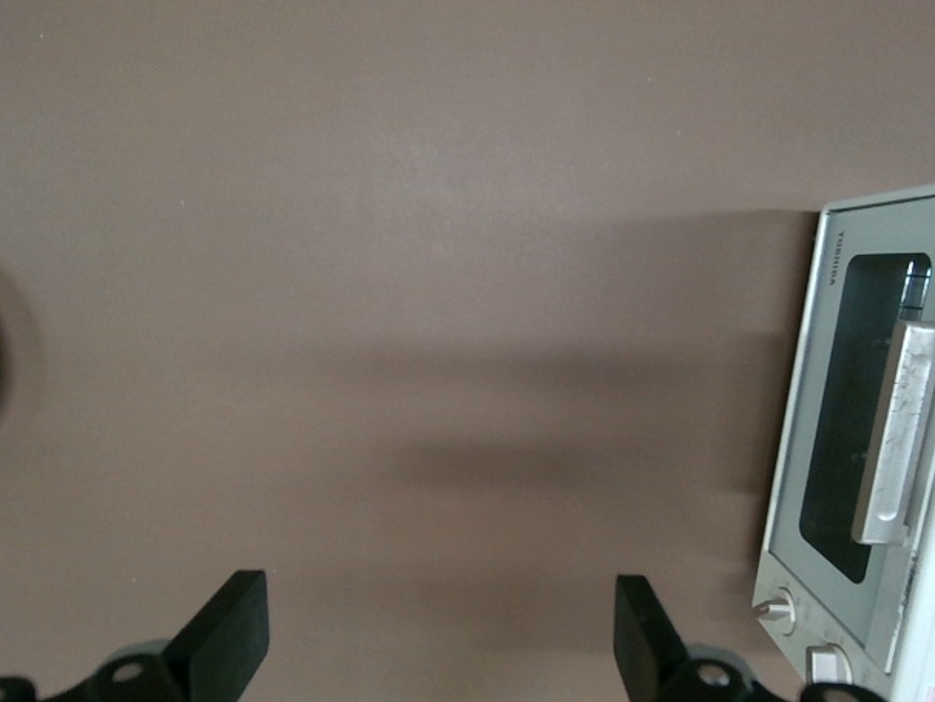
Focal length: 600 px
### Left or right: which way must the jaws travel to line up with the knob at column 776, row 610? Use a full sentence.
With respect to the fingers, the knob at column 776, row 610 is located on the right.

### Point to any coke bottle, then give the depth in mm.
I can't find the coke bottle in this picture.

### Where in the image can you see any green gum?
I can't tell, because I don't see any green gum.

